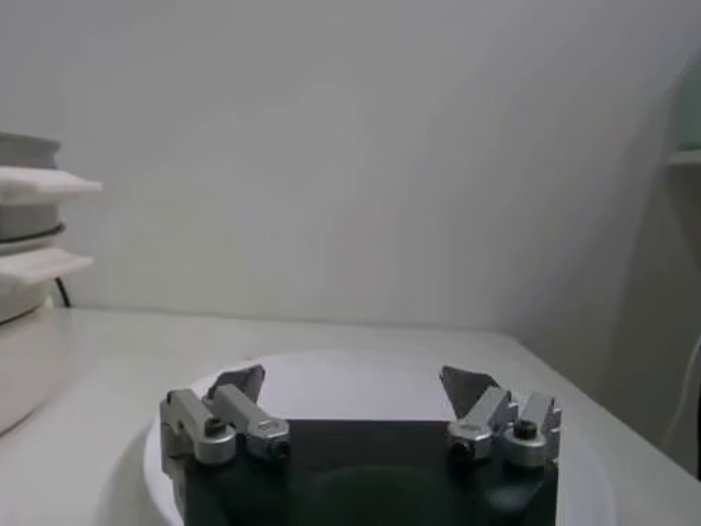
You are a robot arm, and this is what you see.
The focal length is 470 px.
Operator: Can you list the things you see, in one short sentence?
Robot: I see my gripper's metal fingers, a round white plate-like object on a white surface, a stacked white and grey object, a pale wall, a cable and part of a greenish object.
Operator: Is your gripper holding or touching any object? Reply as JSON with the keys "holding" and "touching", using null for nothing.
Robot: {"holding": null, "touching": null}
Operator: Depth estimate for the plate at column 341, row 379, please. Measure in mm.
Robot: Approximately 456 millimeters
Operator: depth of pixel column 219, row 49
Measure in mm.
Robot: Approximately 608 millimeters
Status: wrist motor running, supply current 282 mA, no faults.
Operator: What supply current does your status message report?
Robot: The reported supply current is 282 mA.
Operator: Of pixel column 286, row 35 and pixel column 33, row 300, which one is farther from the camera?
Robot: Pixel column 286, row 35
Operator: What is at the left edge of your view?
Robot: A stacked white and grey appliance or container
